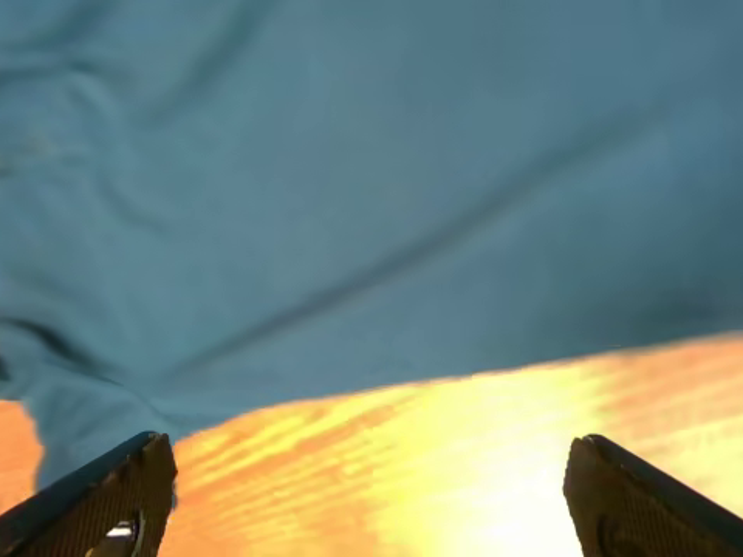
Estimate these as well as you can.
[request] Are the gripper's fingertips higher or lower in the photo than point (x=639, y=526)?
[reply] Higher.
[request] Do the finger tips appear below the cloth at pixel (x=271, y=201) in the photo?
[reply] Yes.
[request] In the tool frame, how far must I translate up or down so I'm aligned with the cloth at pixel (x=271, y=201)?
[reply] 2.2 cm down.
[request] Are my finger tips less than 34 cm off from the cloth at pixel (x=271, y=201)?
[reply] Yes.
